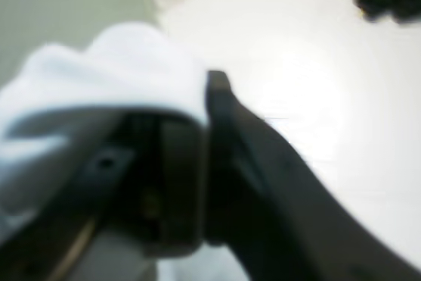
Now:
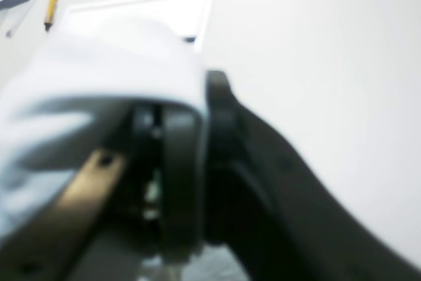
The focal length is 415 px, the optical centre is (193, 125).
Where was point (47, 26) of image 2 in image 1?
hidden
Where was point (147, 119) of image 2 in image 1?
moved
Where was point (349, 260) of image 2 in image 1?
on the gripper
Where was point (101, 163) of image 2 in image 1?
on the gripper
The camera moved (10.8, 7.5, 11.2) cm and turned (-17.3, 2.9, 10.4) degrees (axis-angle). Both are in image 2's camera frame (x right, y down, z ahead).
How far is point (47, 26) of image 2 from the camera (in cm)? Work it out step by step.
Same point in image 1: hidden, so can't triangulate
Estimated depth ≈ 56.9 cm
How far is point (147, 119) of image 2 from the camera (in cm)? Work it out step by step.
Same point in image 1: it moved, so can't triangulate
Estimated depth ≈ 9.4 cm
